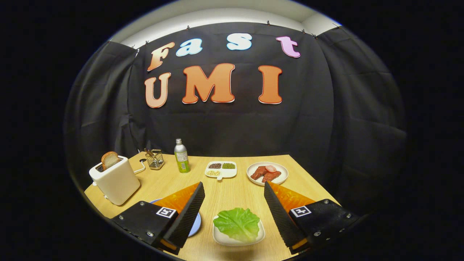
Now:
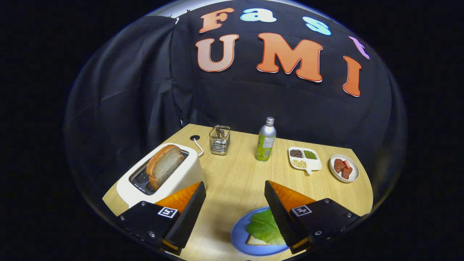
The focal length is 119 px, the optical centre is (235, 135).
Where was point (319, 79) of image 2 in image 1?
[232, 99]
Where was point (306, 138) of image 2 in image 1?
[235, 153]
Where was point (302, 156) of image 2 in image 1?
[220, 167]
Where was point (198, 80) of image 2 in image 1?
[148, 115]
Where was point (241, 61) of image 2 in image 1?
[173, 96]
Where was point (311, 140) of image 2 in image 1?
[239, 154]
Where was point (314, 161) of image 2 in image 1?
[230, 170]
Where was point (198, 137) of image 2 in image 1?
[144, 160]
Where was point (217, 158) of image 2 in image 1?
[153, 172]
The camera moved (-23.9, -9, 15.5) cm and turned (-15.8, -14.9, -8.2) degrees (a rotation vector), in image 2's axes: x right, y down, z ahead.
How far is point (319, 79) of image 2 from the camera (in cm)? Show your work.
In image 1: (232, 99)
Lens distortion: too large to triangulate
Estimated depth ~ 44.0 cm
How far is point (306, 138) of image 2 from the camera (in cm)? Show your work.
In image 1: (235, 153)
Lens distortion: too large to triangulate
Estimated depth ~ 65.4 cm
